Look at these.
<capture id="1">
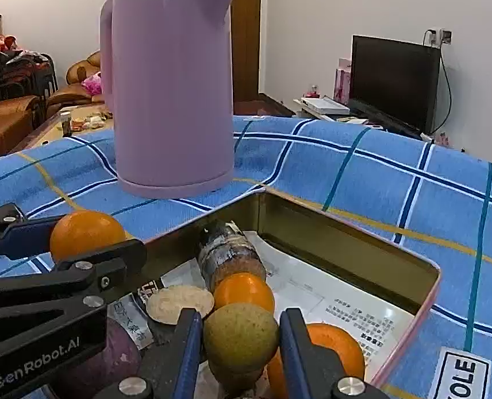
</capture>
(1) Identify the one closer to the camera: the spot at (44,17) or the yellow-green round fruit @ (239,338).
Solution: The yellow-green round fruit @ (239,338)
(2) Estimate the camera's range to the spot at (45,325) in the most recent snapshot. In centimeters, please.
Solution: 8.6 centimeters
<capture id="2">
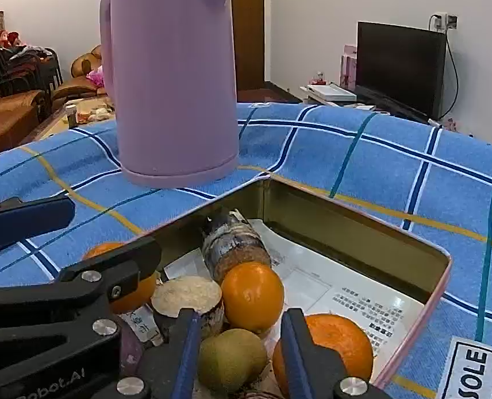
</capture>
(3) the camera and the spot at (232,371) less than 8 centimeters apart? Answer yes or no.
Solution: No
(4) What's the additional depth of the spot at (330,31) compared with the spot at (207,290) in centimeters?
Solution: 249.2 centimeters
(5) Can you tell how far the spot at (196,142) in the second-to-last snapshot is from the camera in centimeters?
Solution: 34.8 centimeters
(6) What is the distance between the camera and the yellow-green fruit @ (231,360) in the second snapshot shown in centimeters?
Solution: 15.2 centimeters
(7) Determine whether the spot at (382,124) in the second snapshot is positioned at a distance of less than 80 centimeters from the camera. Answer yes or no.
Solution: Yes
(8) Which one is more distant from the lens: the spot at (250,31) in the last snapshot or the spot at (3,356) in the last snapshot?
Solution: The spot at (250,31) in the last snapshot
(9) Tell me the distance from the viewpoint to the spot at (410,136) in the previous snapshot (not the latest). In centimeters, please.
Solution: 162.6 centimeters
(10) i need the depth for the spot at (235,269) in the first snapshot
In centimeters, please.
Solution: 20.6 centimeters
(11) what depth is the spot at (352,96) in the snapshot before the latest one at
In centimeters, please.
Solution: 217.7 centimeters
